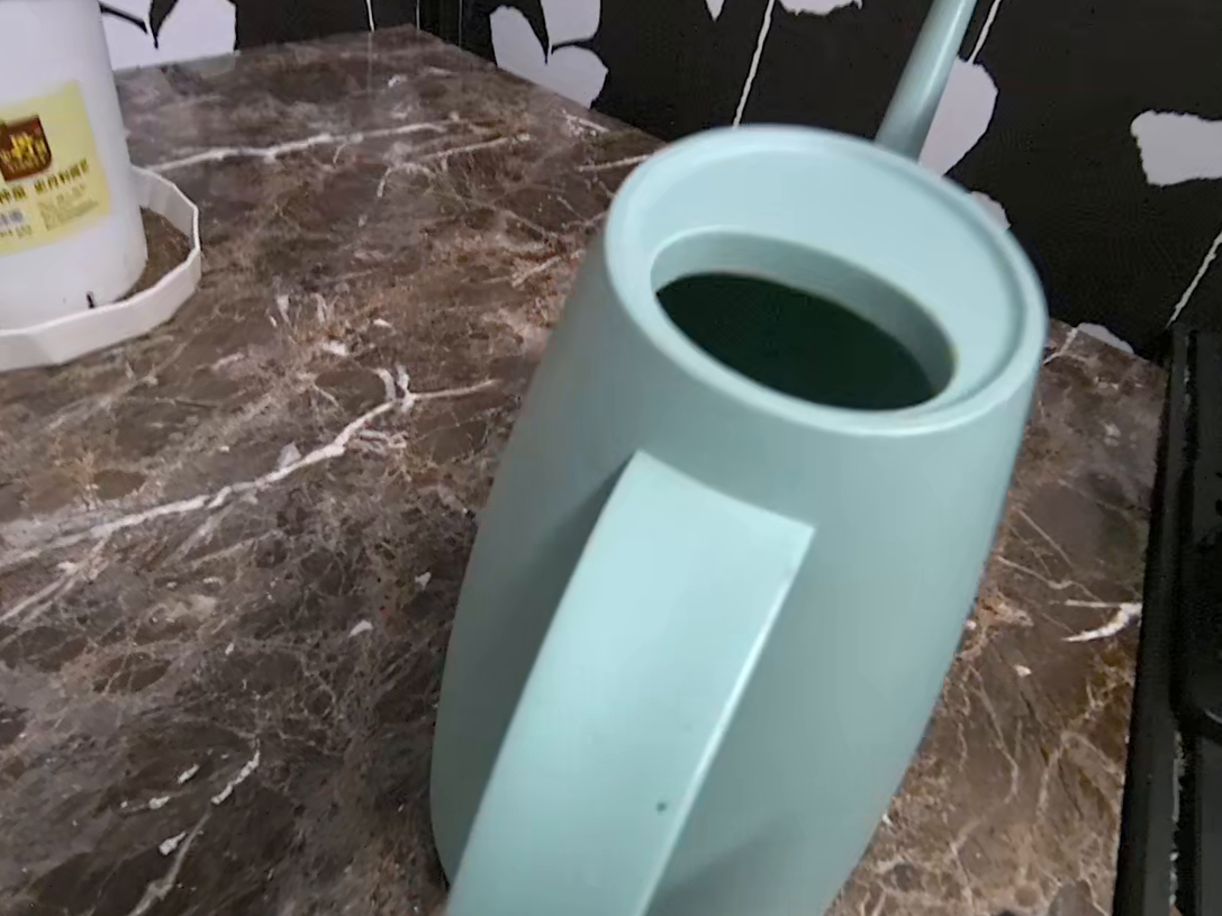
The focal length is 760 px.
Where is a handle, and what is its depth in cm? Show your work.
Location: (625, 768)
Opposite edges: (500, 750), (681, 830)
Span in pixels = sqrt((681 - 500)**2 + (830 - 750)**2) = 198 px
Physical span ~ 2.4 cm
Depth = focal length * physical span / span in pixels = 760 * 2.4 / 198 = 9.2 cm
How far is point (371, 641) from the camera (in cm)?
26.0
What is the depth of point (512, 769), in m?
0.10
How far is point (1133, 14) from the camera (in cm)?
51.9
